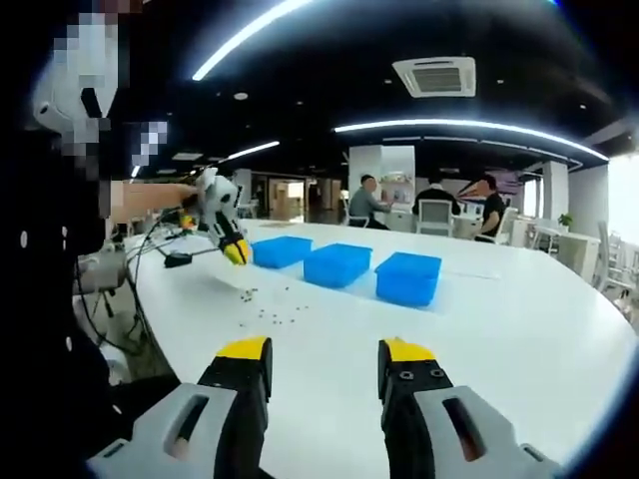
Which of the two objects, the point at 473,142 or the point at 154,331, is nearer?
the point at 154,331

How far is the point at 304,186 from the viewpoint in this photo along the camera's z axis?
14.689ft

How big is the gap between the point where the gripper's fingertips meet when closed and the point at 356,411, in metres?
0.107

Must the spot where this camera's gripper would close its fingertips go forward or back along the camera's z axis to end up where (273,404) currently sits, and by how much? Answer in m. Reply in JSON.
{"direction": "forward", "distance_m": 0.025}

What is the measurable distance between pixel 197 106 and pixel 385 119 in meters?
3.401

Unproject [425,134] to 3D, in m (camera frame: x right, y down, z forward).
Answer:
(2.282, -2.413, 3.903)

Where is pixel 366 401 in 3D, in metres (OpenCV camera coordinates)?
(0.041, 0.156, 0.159)

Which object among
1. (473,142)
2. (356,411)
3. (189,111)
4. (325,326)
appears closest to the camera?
(356,411)

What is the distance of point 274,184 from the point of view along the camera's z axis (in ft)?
14.927

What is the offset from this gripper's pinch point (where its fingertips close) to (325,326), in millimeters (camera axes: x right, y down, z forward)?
(-9, 72, 169)

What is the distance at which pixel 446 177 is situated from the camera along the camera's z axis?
4115mm

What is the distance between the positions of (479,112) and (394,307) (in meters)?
3.718

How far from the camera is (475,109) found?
215.4 cm

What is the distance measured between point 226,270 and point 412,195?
12.831 ft

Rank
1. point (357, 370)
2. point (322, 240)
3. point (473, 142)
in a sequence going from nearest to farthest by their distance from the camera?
point (357, 370), point (322, 240), point (473, 142)

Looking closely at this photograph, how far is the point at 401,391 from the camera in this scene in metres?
0.060

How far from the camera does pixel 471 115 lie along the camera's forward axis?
7.851ft

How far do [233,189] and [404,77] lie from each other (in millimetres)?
2537

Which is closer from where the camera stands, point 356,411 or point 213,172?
point 356,411

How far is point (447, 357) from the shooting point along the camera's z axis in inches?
8.01

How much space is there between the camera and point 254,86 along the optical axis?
2.309 meters

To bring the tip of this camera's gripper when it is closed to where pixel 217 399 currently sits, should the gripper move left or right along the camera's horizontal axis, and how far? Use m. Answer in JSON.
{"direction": "left", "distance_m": 0.046}

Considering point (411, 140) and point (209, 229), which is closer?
point (209, 229)

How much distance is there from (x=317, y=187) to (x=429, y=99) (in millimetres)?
2943

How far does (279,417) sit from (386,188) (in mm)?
4252

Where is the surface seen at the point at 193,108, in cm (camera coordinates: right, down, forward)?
(-226.1, -230.0, 256.7)

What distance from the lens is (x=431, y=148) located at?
4.137 meters
